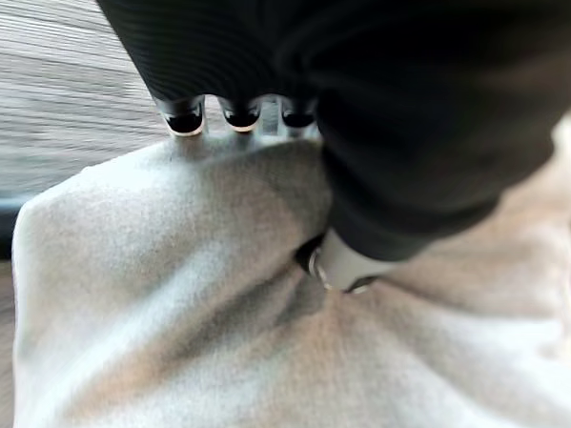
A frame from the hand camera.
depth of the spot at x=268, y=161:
12.5 centimeters
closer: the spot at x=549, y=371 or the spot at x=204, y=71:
the spot at x=204, y=71
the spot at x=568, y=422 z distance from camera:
9.4 centimeters
